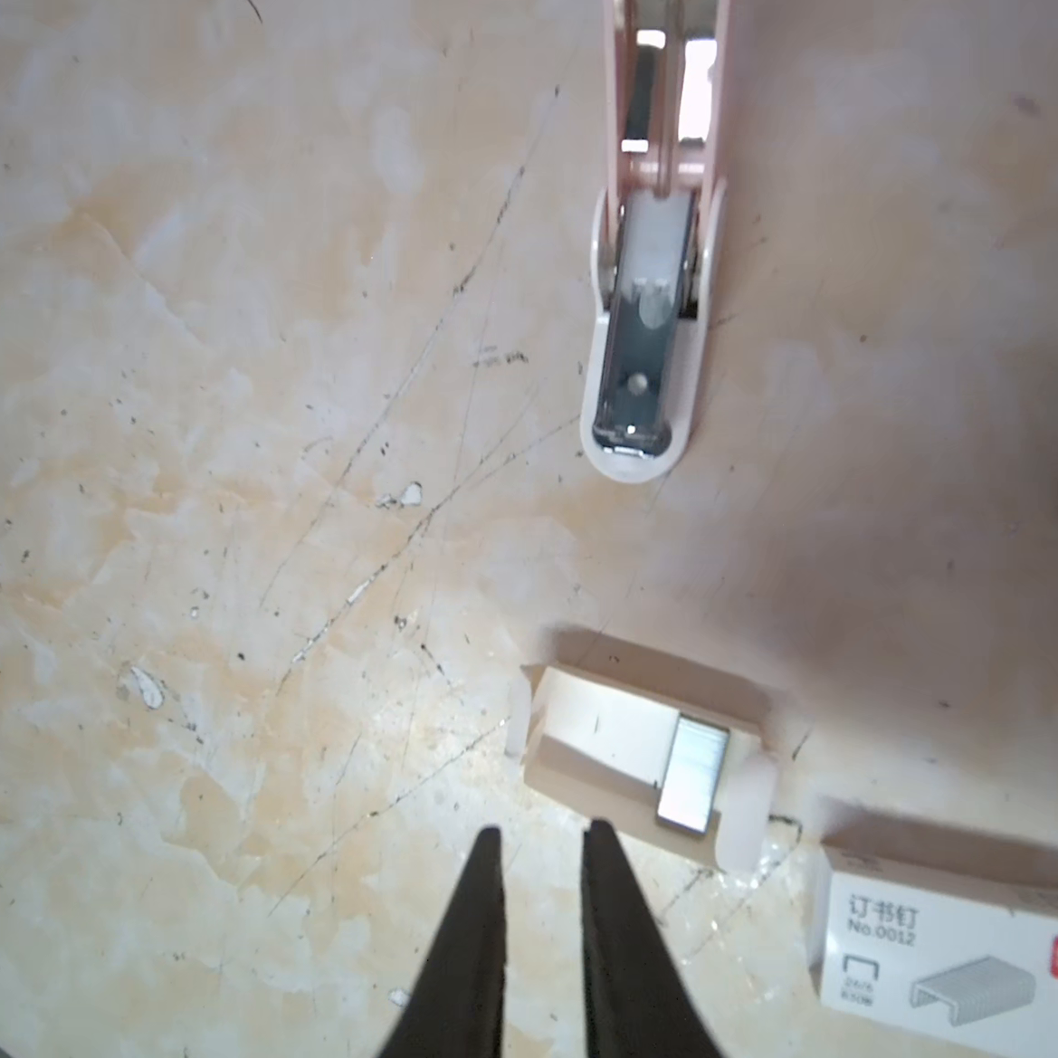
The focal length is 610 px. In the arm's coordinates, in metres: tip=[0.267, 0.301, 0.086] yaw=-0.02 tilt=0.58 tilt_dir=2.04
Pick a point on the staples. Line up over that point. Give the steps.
Staples: at (692, 775)
Where the gripper would land: (530, 868)
Error right in the image ≈ 0.022 m
Error up in the image ≈ -0.006 m (as if seen from straight overhead; perspective puts the point's pixel above the landing spot)
Image right, in the arm's axes = (cos(yaw), sin(yaw)) = (cos(-0.02), sin(-0.02)) = (1.000, -0.020)
Image up, in the arm's axes = (-sin(yaw), cos(yaw)) = (0.020, 1.000)
Move = error right × image right + error up × image up = 0.022 × (1.000, -0.020) + (-0.006) × (0.020, 1.000) = (0.022, -0.006) m
Target = tip + move = (0.267, 0.301) + (0.022, -0.006) = (0.289, 0.295) m
Length of the move = √(0.022² + (-0.006)²) = 0.023 m
Lined up to begin with (within 0.02 m)? 0.023 ≥ 0.02, so no
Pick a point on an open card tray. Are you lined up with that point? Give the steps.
Open card tray: at (596, 733)
Where the gripper would land: (530, 868)
Error right in the image ≈ -0.002 m
Error up in the image ≈ 0.001 m
Image right, in the arm's axes = (cos(yaw), sin(yaw)) = (cos(-0.02), sin(-0.02)) = (1.000, -0.020)
Image up, in the arm's axes = (-sin(yaw), cos(yaw)) = (0.020, 1.000)
Move = error right × image right + error up × image up = -0.002 × (1.000, -0.020) + 0.001 × (0.020, 1.000) = (-0.002, 0.001) m
Target = tip + move = (0.267, 0.301) + (-0.002, 0.001) = (0.265, 0.302) m
Length of the move = √((-0.002)² + 0.001²) = 0.002 m
Lined up (within 0.02 m)? 0.002 < 0.02, so yes
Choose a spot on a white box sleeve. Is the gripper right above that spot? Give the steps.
White box sleeve: at (974, 950)
Where the gripper would land: (530, 868)
Error right in the image ≈ 0.080 m
Error up in the image ≈ -0.033 m
Image right, in the arm's axes = (cos(yaw), sin(yaw)) = (cos(-0.02), sin(-0.02)) = (1.000, -0.020)
Image up, in the arm's axes = (-sin(yaw), cos(yaw)) = (0.020, 1.000)
Move = error right × image right + error up × image up = 0.080 × (1.000, -0.020) + (-0.033) × (0.020, 1.000) = (0.079, -0.035) m
Target = tip + move = (0.267, 0.301) + (0.079, -0.035) = (0.346, 0.266) m
Length of the move = √(0.079² + (-0.035)²) = 0.086 m
Lined up (within 0.02 m)? 0.086 ≥ 0.02, so no
